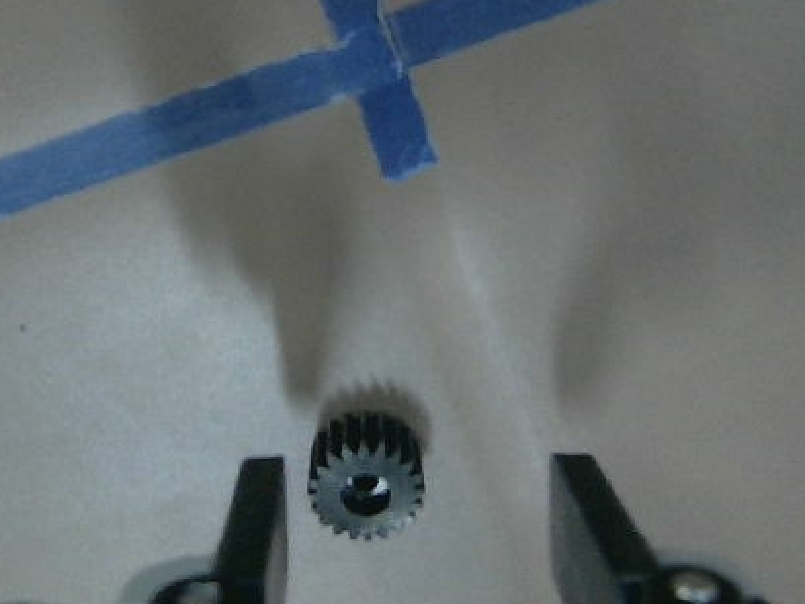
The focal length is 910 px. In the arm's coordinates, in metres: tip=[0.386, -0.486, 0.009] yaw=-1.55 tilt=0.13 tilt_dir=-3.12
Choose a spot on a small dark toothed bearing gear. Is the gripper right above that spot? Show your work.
Small dark toothed bearing gear: at (366, 483)
Where the gripper would land: (414, 486)
Error right in the image ≈ -0.008 m
Error up in the image ≈ -0.002 m
Image right, in the arm's axes = (cos(yaw), sin(yaw)) = (cos(-1.55), sin(-1.55)) = (0.021, -1.000)
Image up, in the arm's axes = (-sin(yaw), cos(yaw)) = (1.000, 0.021)
Move = error right × image right + error up × image up = -0.008 × (0.021, -1.000) + (-0.002) × (1.000, 0.021) = (-0.002, 0.008) m
New position = tip + move = (0.386, -0.486) + (-0.002, 0.008) = (0.384, -0.478) m
Distance to move = √((-0.002)² + 0.008²) = 0.008 m
Lined up (within 0.02 m)? 0.008 < 0.02, so yes
